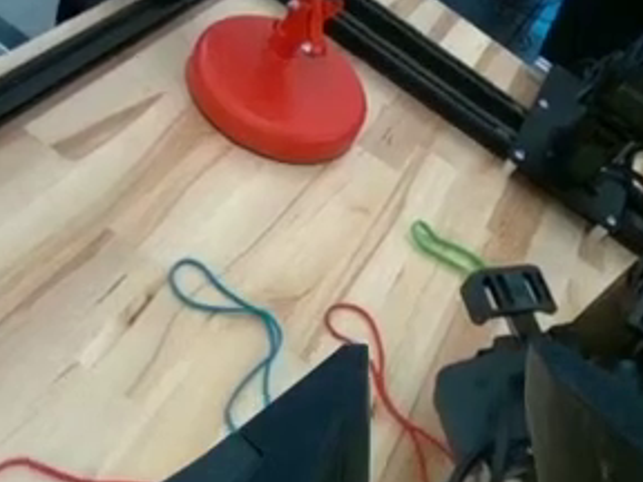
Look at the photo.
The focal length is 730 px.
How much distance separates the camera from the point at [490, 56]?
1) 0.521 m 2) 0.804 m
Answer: 2
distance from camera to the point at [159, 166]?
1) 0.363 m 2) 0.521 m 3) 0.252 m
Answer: 2
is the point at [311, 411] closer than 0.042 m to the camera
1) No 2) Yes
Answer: 1
